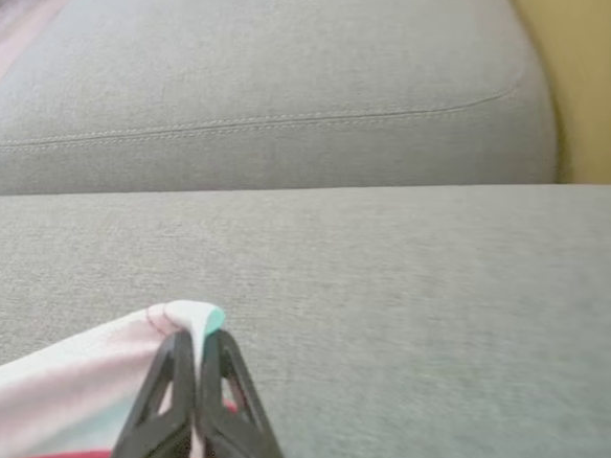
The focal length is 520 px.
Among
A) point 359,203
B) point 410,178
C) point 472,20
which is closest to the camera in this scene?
point 359,203

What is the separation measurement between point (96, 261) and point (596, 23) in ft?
1.34

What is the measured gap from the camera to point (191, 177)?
0.45m

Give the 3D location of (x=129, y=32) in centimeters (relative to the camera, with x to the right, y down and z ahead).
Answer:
(-18.2, -20.4, 54.0)

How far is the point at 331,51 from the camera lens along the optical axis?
0.48m

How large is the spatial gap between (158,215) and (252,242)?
0.06 m

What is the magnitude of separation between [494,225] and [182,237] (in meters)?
0.15

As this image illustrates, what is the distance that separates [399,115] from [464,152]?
59 mm

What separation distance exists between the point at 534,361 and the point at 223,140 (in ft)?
1.03

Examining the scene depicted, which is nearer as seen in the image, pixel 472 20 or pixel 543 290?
pixel 543 290

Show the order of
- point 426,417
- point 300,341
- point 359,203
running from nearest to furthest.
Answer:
point 426,417 < point 300,341 < point 359,203

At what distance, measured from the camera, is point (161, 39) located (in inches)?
20.41

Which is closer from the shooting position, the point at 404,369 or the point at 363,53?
the point at 404,369

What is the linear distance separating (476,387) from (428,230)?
0.09m

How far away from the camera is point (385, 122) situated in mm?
442

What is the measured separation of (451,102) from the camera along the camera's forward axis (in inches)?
17.63

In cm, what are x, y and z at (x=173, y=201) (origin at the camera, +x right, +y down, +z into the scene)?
(-7.8, -1.7, 30.5)

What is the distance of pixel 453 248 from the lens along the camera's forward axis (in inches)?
9.92

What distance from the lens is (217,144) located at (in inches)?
17.62

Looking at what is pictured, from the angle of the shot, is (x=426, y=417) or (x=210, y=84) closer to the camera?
(x=426, y=417)

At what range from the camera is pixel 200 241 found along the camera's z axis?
0.875 feet

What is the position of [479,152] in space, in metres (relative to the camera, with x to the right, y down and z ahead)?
(0.132, -0.058, 0.454)

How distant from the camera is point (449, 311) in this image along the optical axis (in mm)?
218
